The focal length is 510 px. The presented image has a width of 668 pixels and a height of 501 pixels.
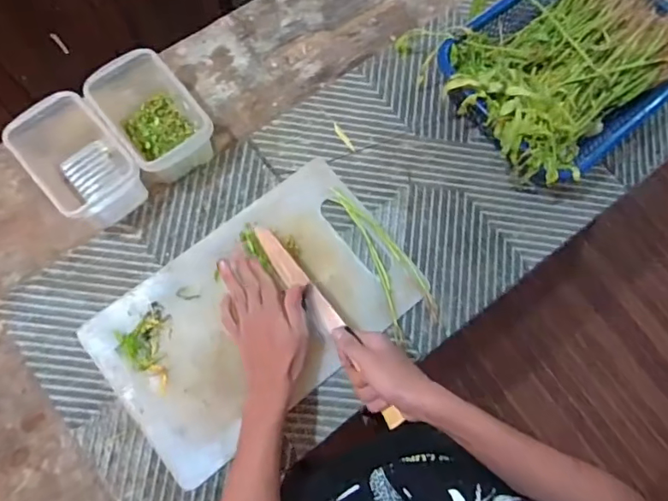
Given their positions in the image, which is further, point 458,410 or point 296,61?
point 296,61

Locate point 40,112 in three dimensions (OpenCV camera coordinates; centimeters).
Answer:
(-37.6, -17.7, 66.5)

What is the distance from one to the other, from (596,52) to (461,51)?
0.668 ft

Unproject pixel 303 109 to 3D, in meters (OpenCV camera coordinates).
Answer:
(-0.045, -0.211, 0.759)

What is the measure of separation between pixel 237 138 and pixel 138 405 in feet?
1.269

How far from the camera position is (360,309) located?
0.670m

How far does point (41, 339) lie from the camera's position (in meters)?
0.663

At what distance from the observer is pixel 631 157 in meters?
0.747

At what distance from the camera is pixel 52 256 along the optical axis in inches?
28.09

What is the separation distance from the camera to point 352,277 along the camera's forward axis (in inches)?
26.99

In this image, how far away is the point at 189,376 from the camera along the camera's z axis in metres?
0.646

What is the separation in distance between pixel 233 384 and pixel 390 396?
0.216 meters

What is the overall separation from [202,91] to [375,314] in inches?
16.73

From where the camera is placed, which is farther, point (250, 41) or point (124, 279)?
point (250, 41)

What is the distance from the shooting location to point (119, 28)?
1.299 m

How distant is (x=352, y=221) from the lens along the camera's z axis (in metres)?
0.707

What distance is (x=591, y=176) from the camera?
2.420 feet

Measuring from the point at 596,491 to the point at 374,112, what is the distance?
0.552 metres

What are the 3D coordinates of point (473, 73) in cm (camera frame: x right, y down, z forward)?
(19.5, -24.7, 70.4)

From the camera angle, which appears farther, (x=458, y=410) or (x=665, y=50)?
(x=665, y=50)

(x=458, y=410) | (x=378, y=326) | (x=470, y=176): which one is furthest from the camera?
(x=470, y=176)

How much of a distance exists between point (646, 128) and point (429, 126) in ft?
1.051

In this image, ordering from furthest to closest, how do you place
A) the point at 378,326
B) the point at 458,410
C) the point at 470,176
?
the point at 470,176 → the point at 378,326 → the point at 458,410
